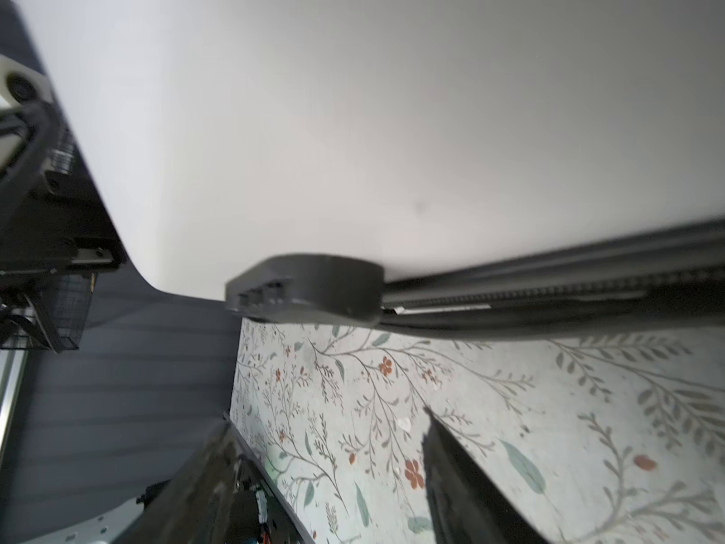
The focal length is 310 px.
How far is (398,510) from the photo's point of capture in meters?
0.235

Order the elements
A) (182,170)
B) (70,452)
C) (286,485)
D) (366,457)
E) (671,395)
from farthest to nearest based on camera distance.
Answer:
(70,452) → (286,485) → (366,457) → (671,395) → (182,170)

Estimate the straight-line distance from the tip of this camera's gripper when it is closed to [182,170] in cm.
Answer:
8.1

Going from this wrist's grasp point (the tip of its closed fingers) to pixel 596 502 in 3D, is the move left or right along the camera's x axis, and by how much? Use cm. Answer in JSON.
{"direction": "right", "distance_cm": 11.3}

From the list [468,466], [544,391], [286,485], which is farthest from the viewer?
[286,485]

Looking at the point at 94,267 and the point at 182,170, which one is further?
the point at 94,267

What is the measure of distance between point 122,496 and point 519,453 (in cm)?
73.9

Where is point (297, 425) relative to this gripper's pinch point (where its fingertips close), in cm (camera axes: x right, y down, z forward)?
(-7.2, 13.1, 28.5)

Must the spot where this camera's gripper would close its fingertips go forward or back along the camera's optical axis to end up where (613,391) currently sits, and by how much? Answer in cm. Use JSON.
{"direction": "forward", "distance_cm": 5.4}

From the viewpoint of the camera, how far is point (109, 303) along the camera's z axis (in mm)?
556

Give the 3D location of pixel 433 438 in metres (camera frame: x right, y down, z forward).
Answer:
(0.019, 0.044, 0.090)

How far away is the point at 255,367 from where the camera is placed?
537 millimetres

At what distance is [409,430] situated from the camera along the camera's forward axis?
0.778 feet

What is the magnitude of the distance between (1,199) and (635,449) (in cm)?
30.6

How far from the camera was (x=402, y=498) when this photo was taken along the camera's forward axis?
233mm

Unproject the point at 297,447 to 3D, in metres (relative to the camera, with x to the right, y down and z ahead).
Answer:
(-0.081, 0.201, 0.372)

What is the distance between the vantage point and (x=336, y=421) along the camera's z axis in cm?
31.4

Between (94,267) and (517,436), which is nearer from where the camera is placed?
(517,436)

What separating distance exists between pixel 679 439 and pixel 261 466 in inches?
18.66

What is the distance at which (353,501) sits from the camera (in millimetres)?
276

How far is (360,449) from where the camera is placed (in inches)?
10.97

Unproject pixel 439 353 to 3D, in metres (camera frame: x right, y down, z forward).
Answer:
(0.053, 0.054, 0.226)

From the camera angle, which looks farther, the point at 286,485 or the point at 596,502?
the point at 286,485

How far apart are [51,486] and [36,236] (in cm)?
60.9

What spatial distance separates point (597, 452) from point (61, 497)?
2.607ft

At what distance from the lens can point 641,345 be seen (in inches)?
5.65

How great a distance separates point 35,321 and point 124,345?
0.406 m
